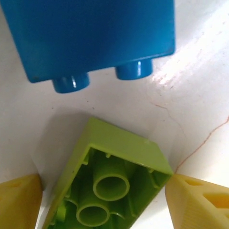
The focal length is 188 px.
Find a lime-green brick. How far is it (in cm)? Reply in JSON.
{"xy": [112, 183], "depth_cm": 7.3}
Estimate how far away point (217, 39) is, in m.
0.07
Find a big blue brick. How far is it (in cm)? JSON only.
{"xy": [90, 33], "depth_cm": 3.6}
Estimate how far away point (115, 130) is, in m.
0.07
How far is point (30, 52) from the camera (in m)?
0.04
